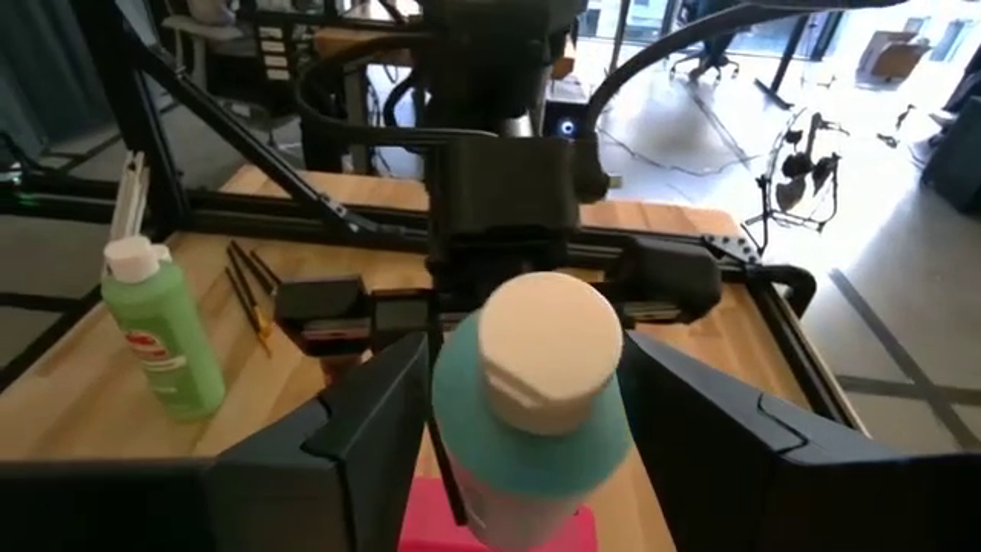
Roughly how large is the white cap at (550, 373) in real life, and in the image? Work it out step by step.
Actual size: about 3.0 cm
Endpoints: (550, 273), (550, 434)
Apparent size = 434 - 273 = 161 px
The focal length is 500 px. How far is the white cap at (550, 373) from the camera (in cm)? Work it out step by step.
Depth = focal length * actual size / apparent size = 500 * 3.0 / 161 = 9.3 cm
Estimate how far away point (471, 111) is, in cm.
21.3
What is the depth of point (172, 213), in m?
0.610
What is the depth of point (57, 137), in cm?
260.9
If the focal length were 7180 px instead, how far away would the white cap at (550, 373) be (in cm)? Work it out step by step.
Depth = focal length * actual size / apparent size = 7180 * 3.0 / 161 = 133.8 cm
